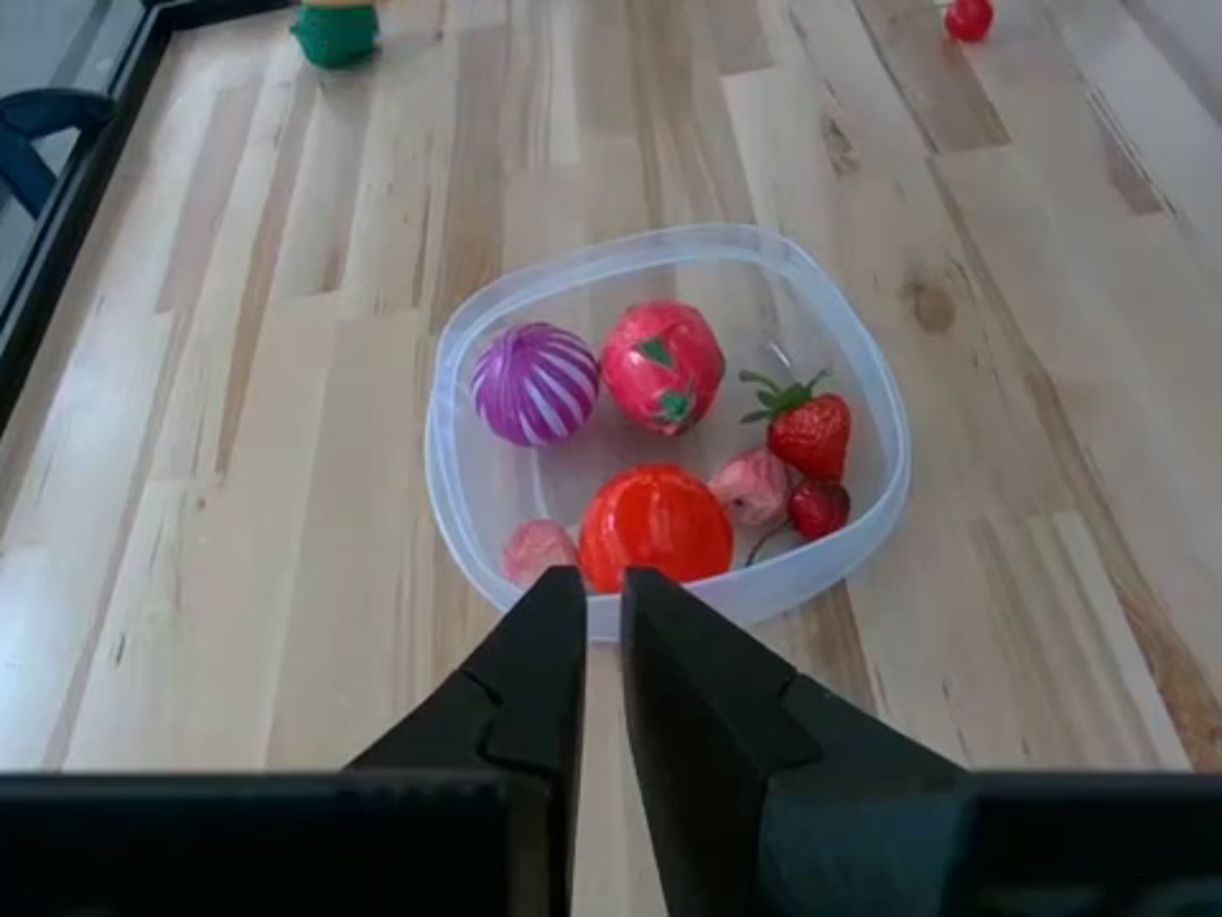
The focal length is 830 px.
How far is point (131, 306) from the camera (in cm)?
48.0
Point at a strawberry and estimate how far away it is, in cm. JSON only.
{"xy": [808, 419], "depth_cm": 31.7}
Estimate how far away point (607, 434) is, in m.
0.364
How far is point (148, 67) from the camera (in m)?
0.632
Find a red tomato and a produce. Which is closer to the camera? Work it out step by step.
Red tomato: pixel (655, 523), depth: about 28.8 cm
Produce: pixel (538, 365), depth: about 31.8 cm
Depths: 28.8 < 31.8
Closer: red tomato
